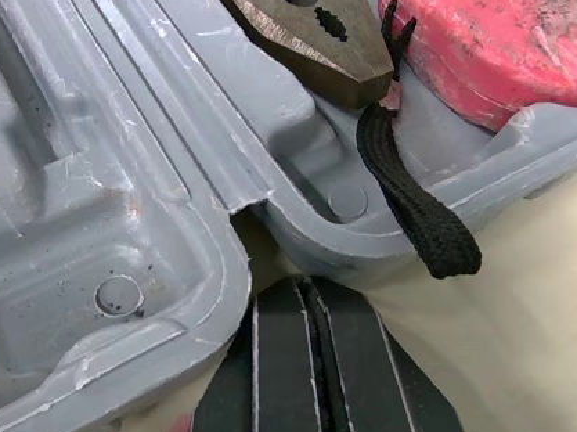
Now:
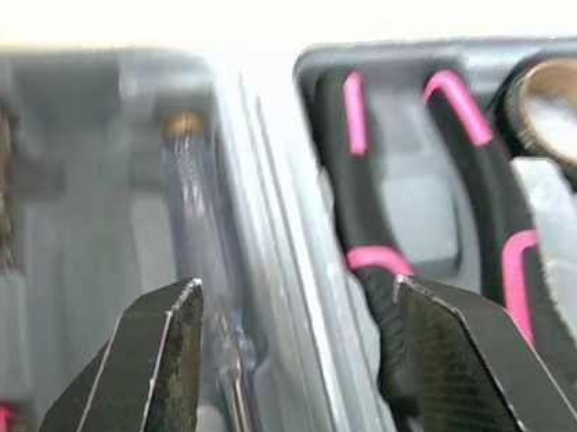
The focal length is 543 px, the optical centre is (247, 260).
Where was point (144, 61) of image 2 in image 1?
out of view
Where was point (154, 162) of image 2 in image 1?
out of view
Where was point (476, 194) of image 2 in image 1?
out of view
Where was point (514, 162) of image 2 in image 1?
out of view
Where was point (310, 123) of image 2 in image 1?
out of view
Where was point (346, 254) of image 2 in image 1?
out of view
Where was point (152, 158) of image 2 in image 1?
out of view
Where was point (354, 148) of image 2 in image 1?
out of view
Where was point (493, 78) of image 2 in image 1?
out of view
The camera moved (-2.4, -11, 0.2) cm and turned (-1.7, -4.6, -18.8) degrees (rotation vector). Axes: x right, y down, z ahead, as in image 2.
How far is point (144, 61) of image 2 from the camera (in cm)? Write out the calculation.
In image 1: out of view, so can't triangulate
Depth ≈ 13.9 cm
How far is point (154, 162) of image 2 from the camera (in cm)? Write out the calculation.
In image 1: out of view, so can't triangulate
Depth ≈ 14.0 cm
